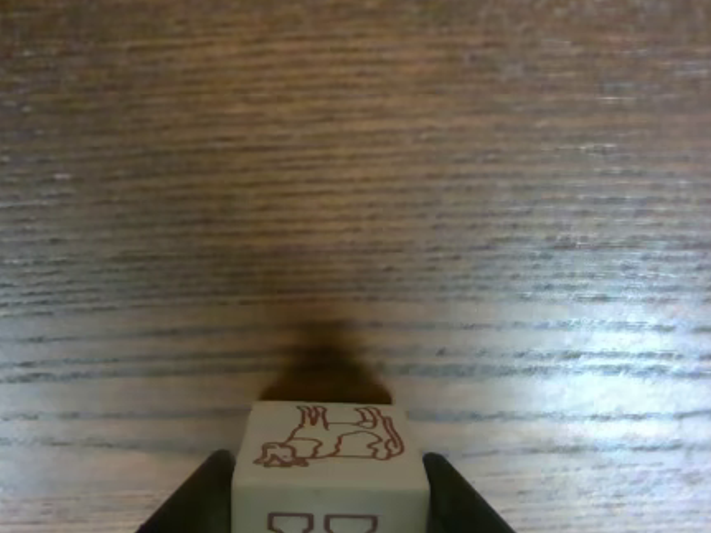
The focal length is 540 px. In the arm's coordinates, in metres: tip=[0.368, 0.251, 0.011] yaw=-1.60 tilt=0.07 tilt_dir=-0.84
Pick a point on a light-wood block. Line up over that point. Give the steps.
Light-wood block: at (330, 517)
Spot straight below the gripper: (324, 480)
Gap right in the picture ≈ 0.000 m
Gap up in the picture ≈ 0.007 m, after correcting for the viewing angle (in raw pixels, the point is below the landing spot)
Picture right, in the arm's axes = (cos(yaw), sin(yaw)) = (cos(-1.60), sin(-1.60)) = (-0.029, -1.000)
Picture up, in the arm's axes = (-sin(yaw), cos(yaw)) = (1.000, -0.029)
Move = gap right × picture right + gap up × picture up = 0.000 × (-0.029, -1.000) + 0.007 × (1.000, -0.029) = (0.007, 0.000) m
New position = tip + move = (0.368, 0.251) + (0.007, 0.000) = (0.375, 0.251) m
Distance to move = √(0.007² + 0.000²) = 0.007 m
Lined up before moving (within 0.02 m)? 0.007 < 0.02, so yes
